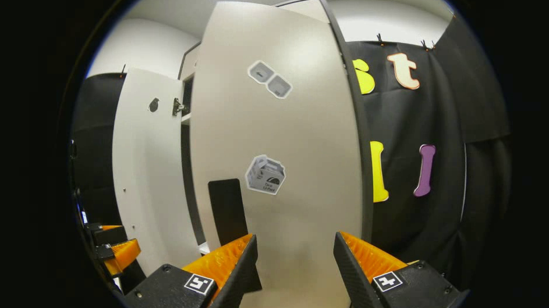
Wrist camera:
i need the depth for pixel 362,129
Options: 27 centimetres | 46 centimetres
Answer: 27 centimetres
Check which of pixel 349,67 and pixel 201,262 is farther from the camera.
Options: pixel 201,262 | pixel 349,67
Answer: pixel 349,67
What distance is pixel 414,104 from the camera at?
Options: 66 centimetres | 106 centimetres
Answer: 66 centimetres
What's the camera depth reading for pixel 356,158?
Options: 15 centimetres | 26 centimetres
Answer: 26 centimetres
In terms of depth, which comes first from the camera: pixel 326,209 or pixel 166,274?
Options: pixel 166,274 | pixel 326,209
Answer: pixel 166,274
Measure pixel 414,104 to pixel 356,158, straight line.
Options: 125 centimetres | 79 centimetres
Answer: 79 centimetres
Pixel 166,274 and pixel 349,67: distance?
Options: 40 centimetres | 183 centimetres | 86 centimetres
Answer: 40 centimetres
